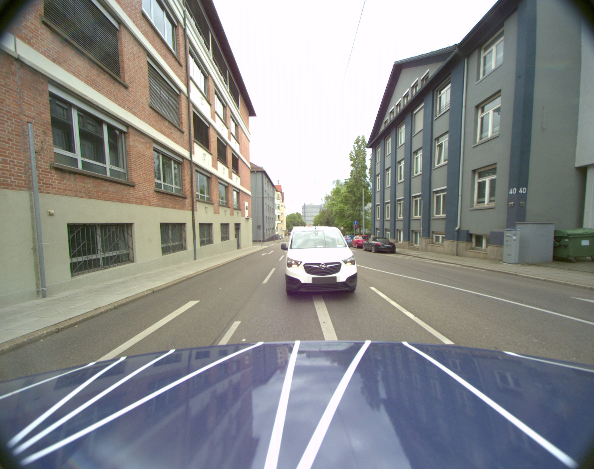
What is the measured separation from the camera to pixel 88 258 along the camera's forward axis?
6689mm

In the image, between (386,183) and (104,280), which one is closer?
(104,280)

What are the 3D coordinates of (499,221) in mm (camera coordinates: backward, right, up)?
(-10924, 10524, 806)

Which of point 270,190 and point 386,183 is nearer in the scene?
point 386,183

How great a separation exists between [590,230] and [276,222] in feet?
182

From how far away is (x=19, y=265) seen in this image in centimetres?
484

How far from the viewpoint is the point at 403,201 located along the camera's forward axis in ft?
69.7

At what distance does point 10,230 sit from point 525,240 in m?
17.5

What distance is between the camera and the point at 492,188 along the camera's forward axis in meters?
13.4

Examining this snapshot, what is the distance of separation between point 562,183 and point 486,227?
3.34 m

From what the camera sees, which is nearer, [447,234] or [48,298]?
[48,298]

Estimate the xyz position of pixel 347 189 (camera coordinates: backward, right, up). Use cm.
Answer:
(-4680, 1107, 1055)

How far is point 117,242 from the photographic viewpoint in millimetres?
7735

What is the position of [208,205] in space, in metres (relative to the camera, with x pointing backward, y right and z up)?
(-15.12, -6.48, 2.29)

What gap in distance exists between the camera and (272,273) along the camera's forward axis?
30.7 feet

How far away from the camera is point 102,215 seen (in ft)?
22.6

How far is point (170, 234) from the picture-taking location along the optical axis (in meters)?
10.7

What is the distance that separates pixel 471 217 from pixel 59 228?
60.3ft

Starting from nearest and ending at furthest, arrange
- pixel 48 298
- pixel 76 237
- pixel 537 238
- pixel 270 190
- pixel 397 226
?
pixel 48 298 < pixel 76 237 < pixel 537 238 < pixel 397 226 < pixel 270 190

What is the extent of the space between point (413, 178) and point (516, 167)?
30.1ft

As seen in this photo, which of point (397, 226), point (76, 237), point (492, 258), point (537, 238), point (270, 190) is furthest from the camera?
point (270, 190)

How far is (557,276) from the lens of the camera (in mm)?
7787

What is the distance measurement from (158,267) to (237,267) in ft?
11.8
